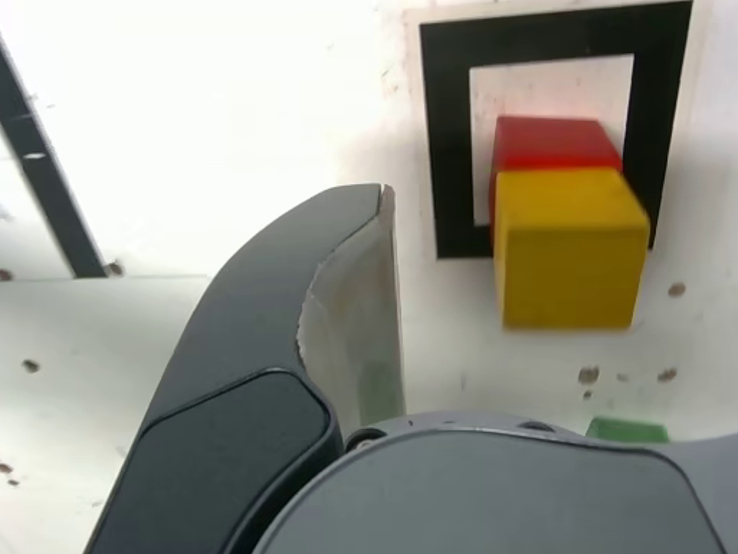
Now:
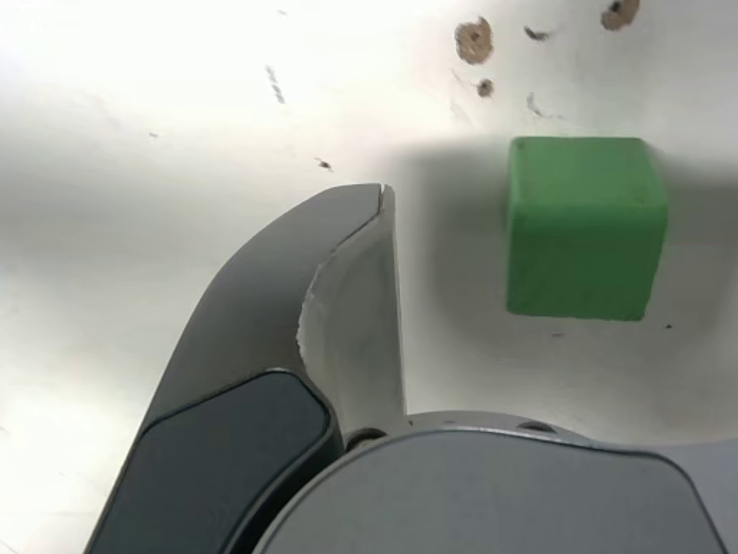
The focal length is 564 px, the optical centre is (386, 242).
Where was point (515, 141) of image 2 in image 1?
[597, 422]
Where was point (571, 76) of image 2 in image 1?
[634, 397]
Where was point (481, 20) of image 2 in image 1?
[594, 368]
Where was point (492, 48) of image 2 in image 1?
[597, 380]
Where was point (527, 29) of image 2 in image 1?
[617, 375]
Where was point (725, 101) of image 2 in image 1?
[710, 418]
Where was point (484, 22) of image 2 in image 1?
[596, 369]
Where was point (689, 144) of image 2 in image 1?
[688, 432]
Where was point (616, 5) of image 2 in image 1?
[665, 373]
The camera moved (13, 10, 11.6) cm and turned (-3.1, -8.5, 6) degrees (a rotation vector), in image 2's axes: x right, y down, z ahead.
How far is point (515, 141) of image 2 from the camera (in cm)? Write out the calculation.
Match in image 1: (597, 422)
Lens distortion: small
With the camera's turn undone = (597, 422) rotated by (3.1, 8.5, -6) degrees = (712, 372)
Shift in y = 372 − 141 = 231 px
Pixels from centre = 372 − 242 = 130 px
Depth = (focal length × move down − pixels from centre × move ahead) ÷ shift = (564 × 10 − 130 × 11.6) ÷ 231 = (5640 − 1508) ÷ 231 = 4132 ÷ 231 = 17.9 cm
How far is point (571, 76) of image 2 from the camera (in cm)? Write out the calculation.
Match in image 1: (634, 397)
Lens distortion: small
With the camera's turn undone = (634, 397) rotated by (3.1, 8.5, -6) degrees = (752, 343)
Shift in y = 343 − 76 = 267 px
Pixels from centre = 343 − 242 = 101 px
Depth = (focal length × move down − pixels from centre × move ahead) ÷ shift = (564 × 10 − 101 × 11.6) ÷ 267 = (5640 − 1171.6) ÷ 267 = 4468.4 ÷ 267 = 16.7 cm
